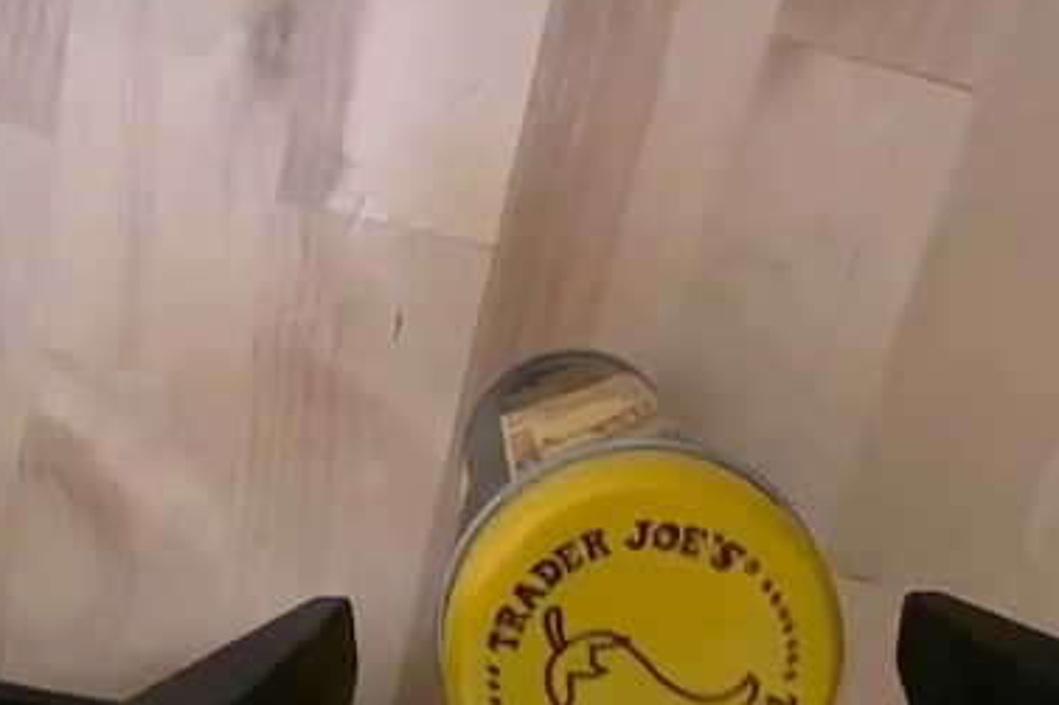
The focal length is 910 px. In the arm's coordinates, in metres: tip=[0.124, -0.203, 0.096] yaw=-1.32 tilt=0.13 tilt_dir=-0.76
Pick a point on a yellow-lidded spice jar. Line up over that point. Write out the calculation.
Yellow-lidded spice jar: pixel (641, 636)
Going straight down, the gripper lands at: (614, 639)
Gap right in the picture ≈ 0.004 m
Gap up in the picture ≈ 0.002 m
Picture right, in the arm's axes = (cos(yaw), sin(yaw)) = (cos(-1.32), sin(-1.32)) = (0.248, -0.969)
Picture up, in the arm's axes = (-sin(yaw), cos(yaw)) = (0.969, 0.248)
Move = gap right × picture right + gap up × picture up = 0.004 × (0.248, -0.969) + 0.002 × (0.969, 0.248) = (0.003, -0.003) m
Target = tip + move = (0.124, -0.203) + (0.003, -0.003) = (0.127, -0.206) m
Distance to move = √(0.003² + (-0.003)²) = 0.004 m
Already lined up (within 0.02 m)? 0.004 < 0.02, so yes
